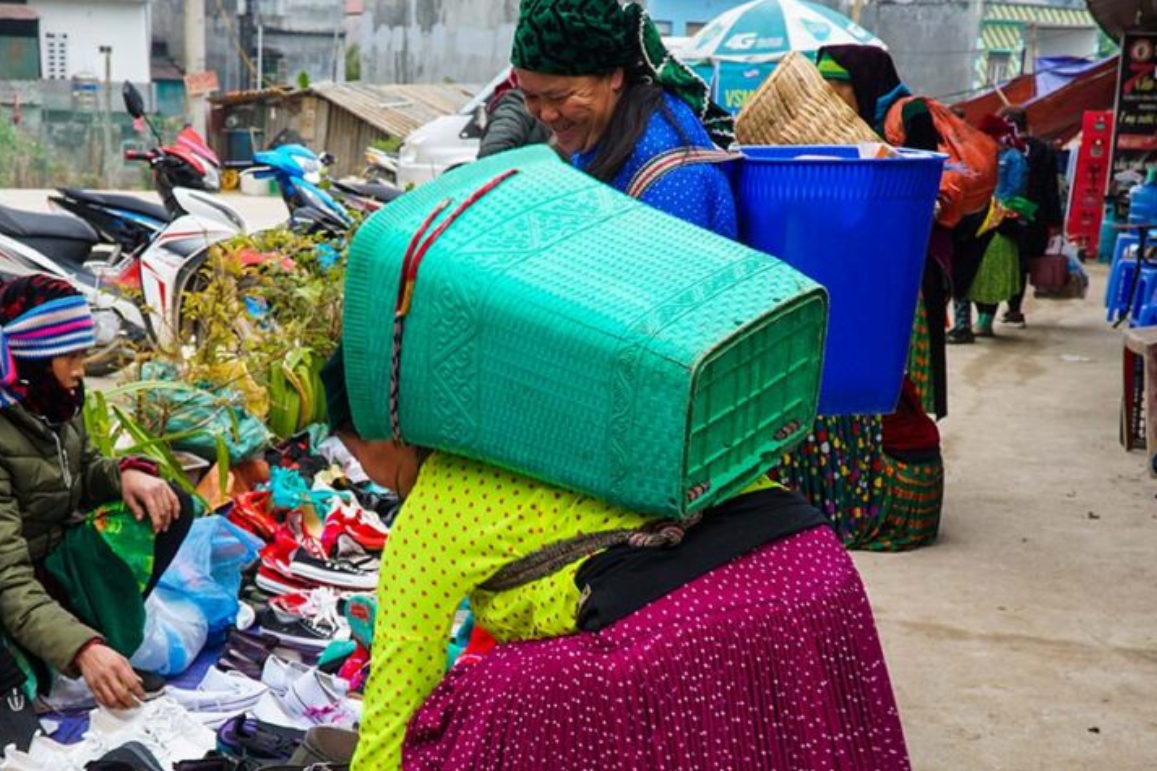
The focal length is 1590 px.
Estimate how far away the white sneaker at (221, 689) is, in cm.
424.6
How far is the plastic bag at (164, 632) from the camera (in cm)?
446.9
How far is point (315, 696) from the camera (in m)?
4.223
